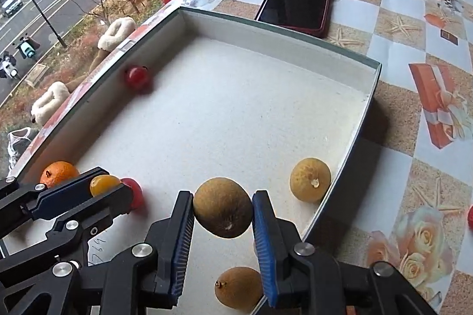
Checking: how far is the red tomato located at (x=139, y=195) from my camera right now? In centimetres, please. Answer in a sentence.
From the lens, the red tomato located at (x=139, y=195) is about 17.8 centimetres away.
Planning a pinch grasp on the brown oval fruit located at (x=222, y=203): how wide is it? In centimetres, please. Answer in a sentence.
To fit around the brown oval fruit located at (x=222, y=203), the fingers should spread 2.7 centimetres.
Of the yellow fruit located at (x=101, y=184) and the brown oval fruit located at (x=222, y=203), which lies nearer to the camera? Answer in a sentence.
Of the yellow fruit located at (x=101, y=184) and the brown oval fruit located at (x=222, y=203), the lower depth value goes to the brown oval fruit.
